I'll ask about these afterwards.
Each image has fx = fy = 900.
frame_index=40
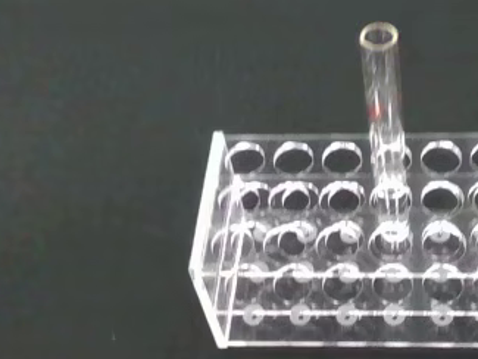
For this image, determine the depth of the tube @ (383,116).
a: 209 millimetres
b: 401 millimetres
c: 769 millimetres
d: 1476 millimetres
b
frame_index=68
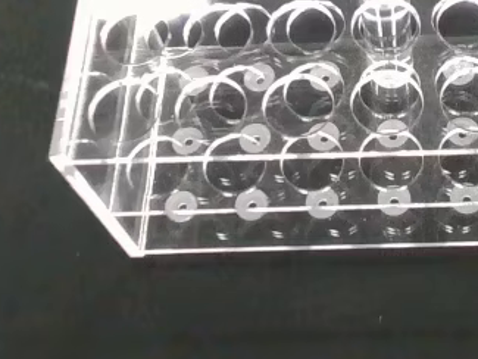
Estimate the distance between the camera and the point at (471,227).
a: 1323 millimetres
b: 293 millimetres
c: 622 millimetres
b
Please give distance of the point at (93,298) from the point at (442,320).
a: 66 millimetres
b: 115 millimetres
b
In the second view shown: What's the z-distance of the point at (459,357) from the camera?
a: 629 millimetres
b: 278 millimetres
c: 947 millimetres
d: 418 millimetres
b
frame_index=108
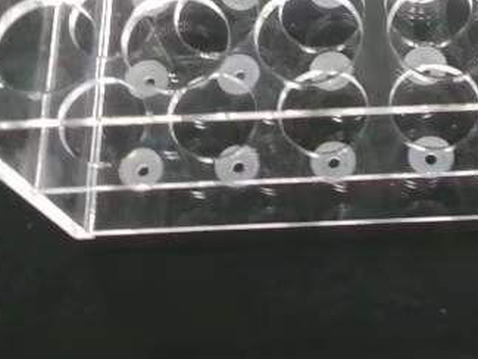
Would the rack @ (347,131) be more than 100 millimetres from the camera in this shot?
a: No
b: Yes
b
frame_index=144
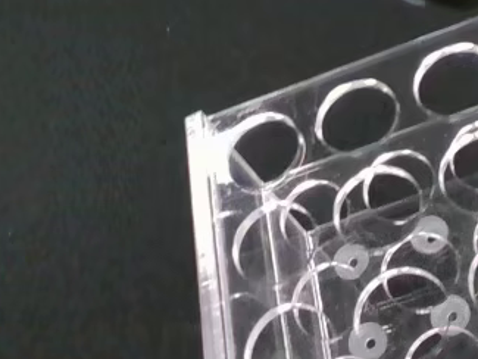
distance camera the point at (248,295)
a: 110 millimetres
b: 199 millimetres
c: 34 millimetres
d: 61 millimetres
b
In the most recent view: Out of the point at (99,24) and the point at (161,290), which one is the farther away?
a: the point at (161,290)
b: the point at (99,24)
b
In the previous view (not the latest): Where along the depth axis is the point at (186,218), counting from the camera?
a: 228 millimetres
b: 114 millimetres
a
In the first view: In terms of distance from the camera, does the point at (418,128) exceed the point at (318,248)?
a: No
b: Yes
b
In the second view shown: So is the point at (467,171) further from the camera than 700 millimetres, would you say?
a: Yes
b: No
b
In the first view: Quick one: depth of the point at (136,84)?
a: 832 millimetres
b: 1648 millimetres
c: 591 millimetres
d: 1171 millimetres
c
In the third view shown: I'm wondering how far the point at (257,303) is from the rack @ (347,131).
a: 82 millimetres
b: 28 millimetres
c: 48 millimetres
c
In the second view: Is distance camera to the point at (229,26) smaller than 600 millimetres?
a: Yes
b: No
a
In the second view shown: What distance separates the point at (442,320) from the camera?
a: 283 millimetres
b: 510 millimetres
a
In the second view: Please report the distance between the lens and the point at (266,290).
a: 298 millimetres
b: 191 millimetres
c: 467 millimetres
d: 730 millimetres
a
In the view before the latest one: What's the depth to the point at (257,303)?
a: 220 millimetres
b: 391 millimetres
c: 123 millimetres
a
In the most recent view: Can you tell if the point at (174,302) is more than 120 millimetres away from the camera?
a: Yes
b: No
a
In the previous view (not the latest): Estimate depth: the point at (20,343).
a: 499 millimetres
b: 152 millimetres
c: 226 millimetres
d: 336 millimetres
c
